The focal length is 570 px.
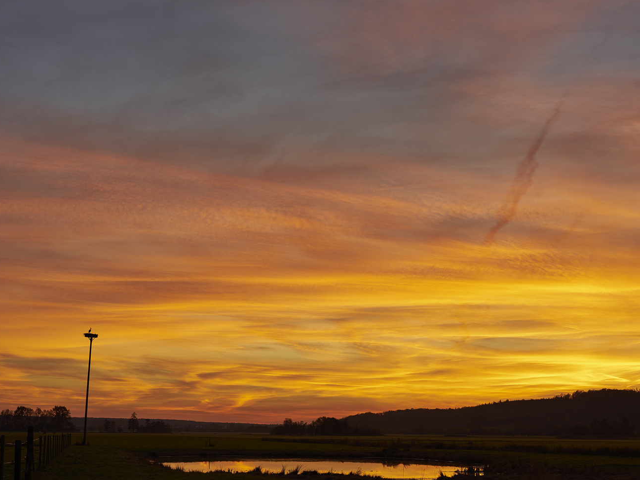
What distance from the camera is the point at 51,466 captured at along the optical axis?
114 ft

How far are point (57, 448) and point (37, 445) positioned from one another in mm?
15971

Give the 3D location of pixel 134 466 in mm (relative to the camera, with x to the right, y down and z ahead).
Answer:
(-13528, 16577, 42131)

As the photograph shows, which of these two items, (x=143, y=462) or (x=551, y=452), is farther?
(x=551, y=452)

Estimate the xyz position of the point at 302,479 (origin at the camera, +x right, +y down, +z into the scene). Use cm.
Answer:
(-122, 1715, 4087)

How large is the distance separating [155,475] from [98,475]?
141 inches

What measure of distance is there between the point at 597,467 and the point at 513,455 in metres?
18.5

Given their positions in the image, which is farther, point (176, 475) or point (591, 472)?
point (591, 472)

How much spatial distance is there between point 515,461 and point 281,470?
81.4ft

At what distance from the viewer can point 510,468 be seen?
50.3 m

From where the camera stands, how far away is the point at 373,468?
57917 mm

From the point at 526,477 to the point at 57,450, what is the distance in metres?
37.0

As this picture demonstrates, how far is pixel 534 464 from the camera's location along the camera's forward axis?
5174 centimetres

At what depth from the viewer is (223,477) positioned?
35.4 meters

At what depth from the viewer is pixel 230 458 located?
6937cm

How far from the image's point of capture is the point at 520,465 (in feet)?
168

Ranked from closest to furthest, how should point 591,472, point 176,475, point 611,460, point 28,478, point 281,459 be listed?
1. point 28,478
2. point 176,475
3. point 591,472
4. point 611,460
5. point 281,459

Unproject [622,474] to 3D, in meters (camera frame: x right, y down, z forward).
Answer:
(24.24, 18.80, 45.00)

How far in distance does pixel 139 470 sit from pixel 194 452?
1623 inches

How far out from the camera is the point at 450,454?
254 ft

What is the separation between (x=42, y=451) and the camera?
34.5 m

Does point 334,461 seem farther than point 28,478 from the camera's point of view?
Yes

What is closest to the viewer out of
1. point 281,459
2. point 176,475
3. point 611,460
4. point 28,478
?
point 28,478
